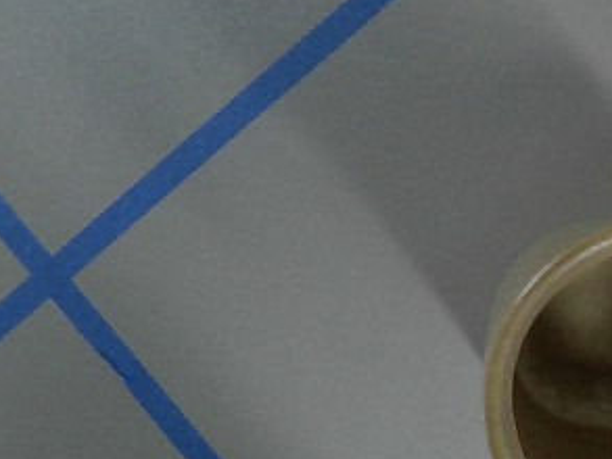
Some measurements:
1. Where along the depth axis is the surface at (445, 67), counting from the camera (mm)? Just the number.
328
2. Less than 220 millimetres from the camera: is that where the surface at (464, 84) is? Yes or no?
No
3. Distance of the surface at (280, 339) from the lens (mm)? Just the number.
341
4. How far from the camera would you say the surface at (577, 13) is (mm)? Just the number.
319
